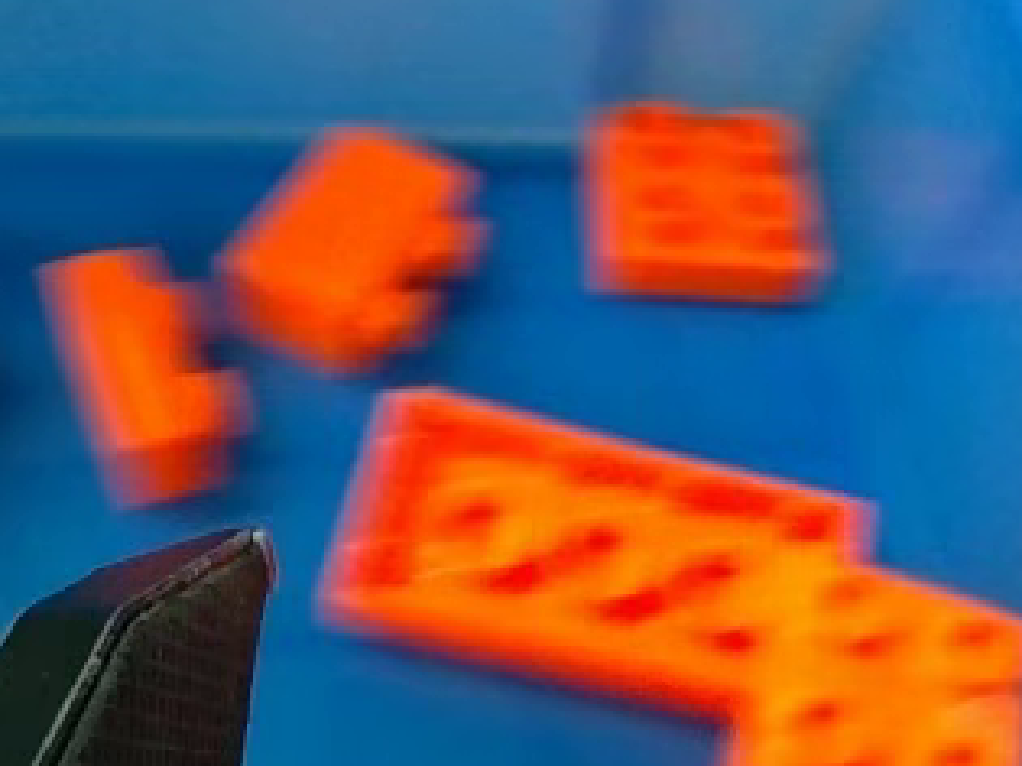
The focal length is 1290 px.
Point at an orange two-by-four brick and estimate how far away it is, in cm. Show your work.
Pixel: (514, 540)
Opposite edges: (564, 679), (626, 443)
Size in pixels = sqrt((626 - 564)^2 + (679 - 443)^2) = 244 px
Actual size: about 3.2 cm
Distance from the camera = focal length * actual size / size in pixels = 1290 * 3.2 / 244 = 16.9 cm
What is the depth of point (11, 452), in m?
0.171
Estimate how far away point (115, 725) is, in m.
0.071
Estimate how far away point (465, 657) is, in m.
0.166
